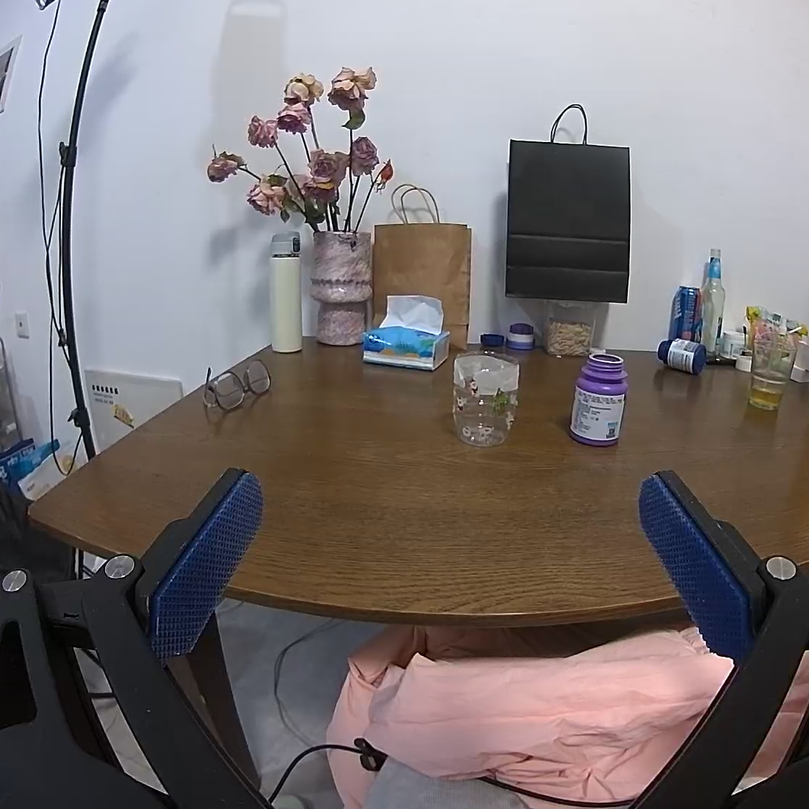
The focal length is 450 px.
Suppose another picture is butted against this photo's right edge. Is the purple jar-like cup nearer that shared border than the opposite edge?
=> Yes.
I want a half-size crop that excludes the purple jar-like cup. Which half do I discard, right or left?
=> Right.
